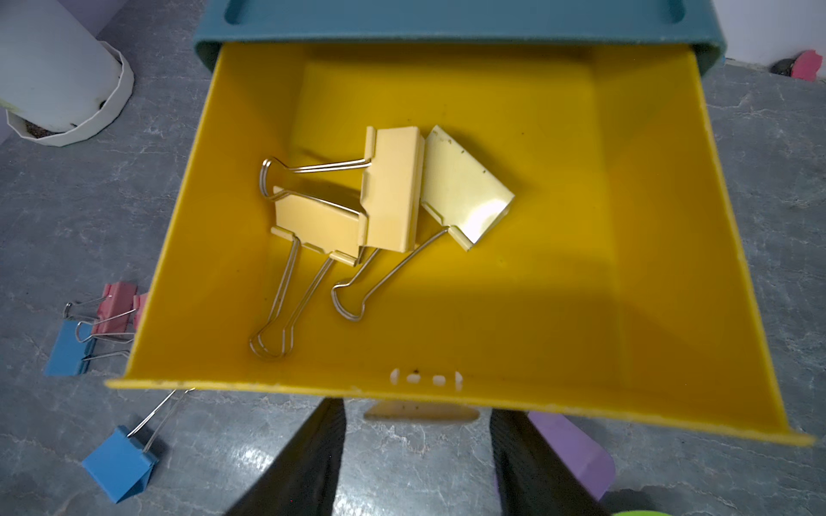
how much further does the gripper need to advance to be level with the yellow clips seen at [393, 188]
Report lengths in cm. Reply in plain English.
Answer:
About 6.4 centimetres along the axis.
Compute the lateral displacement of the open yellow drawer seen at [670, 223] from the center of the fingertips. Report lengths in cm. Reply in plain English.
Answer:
9.4 centimetres to the right to line up with the open yellow drawer seen at [670, 223].
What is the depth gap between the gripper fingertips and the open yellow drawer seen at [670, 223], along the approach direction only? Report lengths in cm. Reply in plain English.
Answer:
Around 3.9 centimetres forward.
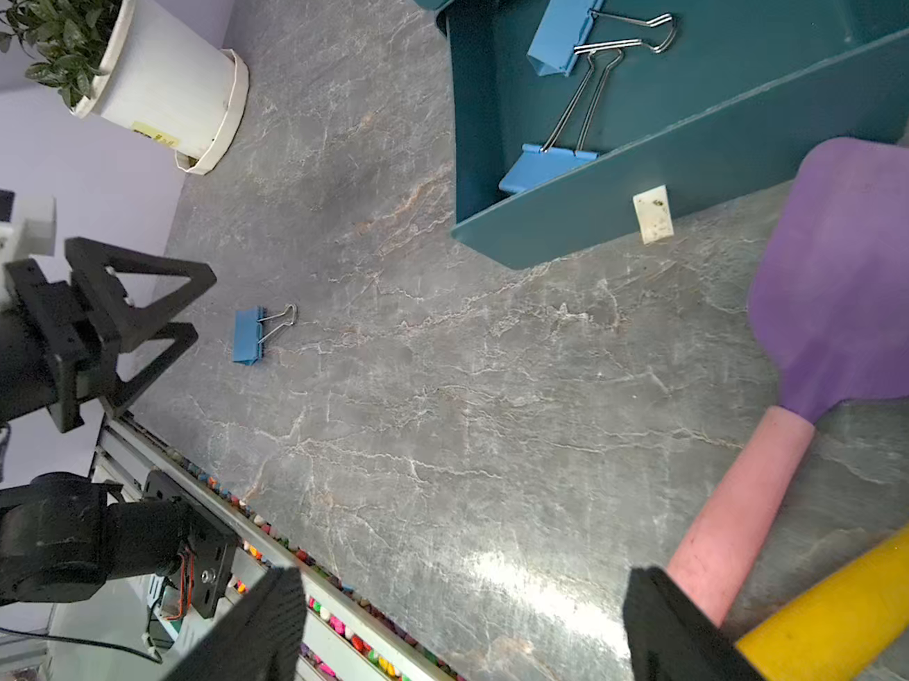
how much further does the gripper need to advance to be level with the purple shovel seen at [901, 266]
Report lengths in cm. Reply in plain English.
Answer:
About 10.2 centimetres along the axis.
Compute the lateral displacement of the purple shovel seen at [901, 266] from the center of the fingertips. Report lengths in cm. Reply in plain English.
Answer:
16.1 centimetres to the right to line up with the purple shovel seen at [901, 266].
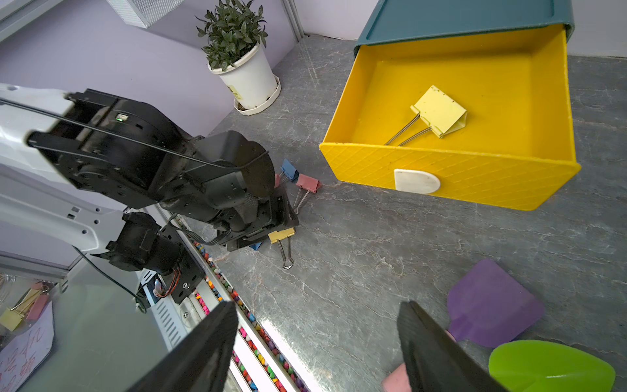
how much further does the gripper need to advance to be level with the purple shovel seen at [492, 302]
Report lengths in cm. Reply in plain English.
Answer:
About 12.3 centimetres along the axis.
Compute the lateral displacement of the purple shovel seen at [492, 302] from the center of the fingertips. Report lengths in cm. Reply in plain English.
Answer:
21.6 centimetres to the right to line up with the purple shovel seen at [492, 302].
